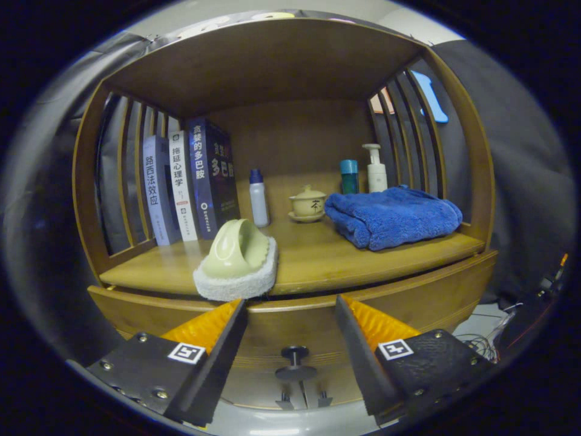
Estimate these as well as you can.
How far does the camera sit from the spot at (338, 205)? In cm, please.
approx. 31.0 centimeters
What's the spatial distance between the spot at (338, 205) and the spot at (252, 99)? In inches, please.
approx. 15.7 inches
